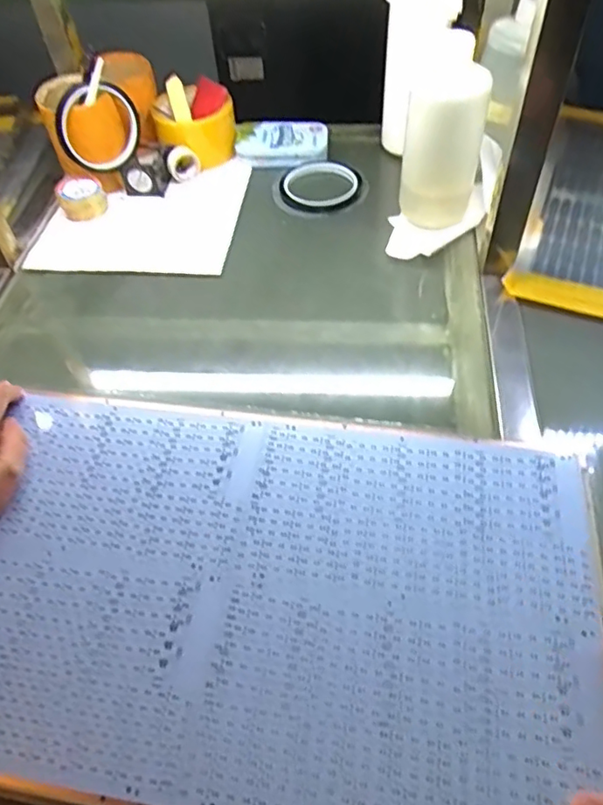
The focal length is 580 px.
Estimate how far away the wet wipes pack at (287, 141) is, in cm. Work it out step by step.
Opposite edges: (234, 144), (328, 144)
True size ≈ 11.1 cm
Apparent size = 328 - 234 = 94 px
Distance = focal length * true size / apparent size = 580 * 11.1 / 94 = 68.5 cm
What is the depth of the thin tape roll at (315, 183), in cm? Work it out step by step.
Opposite edges: (279, 186), (360, 186)
True size ≈ 9.1 cm
Apparent size = 360 - 279 = 81 px
Distance = focal length * true size / apparent size = 580 * 9.1 / 81 = 65.2 cm
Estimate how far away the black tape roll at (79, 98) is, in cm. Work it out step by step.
Opposite edges: (101, 81), (100, 173)
True size ≈ 9.6 cm
Apparent size = sqrt((101 - 100)^2 + (173 - 81)^2) = 92 px
Distance = focal length * true size / apparent size = 580 * 9.6 / 92 = 60.5 cm
